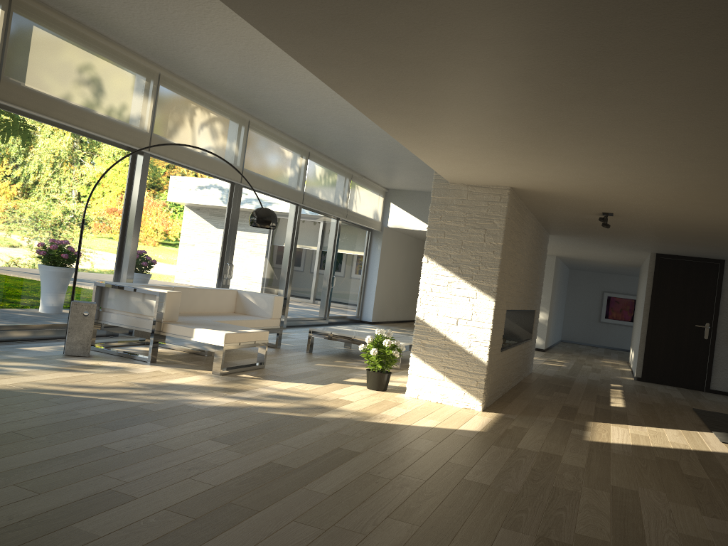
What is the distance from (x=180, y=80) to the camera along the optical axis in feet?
24.0

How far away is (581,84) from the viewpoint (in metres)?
2.71

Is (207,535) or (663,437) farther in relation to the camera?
(663,437)

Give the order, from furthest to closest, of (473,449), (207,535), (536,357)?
(536,357) → (473,449) → (207,535)

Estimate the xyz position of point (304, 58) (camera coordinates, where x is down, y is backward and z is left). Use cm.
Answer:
(-93, -284, 27)

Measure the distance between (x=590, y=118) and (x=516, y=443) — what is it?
7.63 ft

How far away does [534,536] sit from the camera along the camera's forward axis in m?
2.71

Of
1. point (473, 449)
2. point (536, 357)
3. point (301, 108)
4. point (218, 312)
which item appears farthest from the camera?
point (536, 357)

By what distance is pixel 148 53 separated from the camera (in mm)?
6624

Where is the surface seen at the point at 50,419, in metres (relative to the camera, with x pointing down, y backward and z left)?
(0.86, -3.52, 1.75)

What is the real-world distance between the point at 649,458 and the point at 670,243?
4.38 meters

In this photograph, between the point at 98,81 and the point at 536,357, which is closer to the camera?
the point at 98,81

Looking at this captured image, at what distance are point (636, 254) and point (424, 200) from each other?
487 centimetres

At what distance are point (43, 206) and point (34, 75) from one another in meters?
1.21

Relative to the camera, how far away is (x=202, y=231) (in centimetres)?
820

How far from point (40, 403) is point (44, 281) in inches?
104

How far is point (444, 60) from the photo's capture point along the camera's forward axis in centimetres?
263

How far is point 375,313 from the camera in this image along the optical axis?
14.2m

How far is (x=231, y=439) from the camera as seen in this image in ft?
11.7

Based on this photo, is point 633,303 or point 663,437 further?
point 633,303

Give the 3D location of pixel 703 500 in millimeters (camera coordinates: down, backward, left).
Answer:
(1345, -3604, -1941)

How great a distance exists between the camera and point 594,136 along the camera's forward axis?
3.49 m

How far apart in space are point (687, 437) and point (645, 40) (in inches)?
173
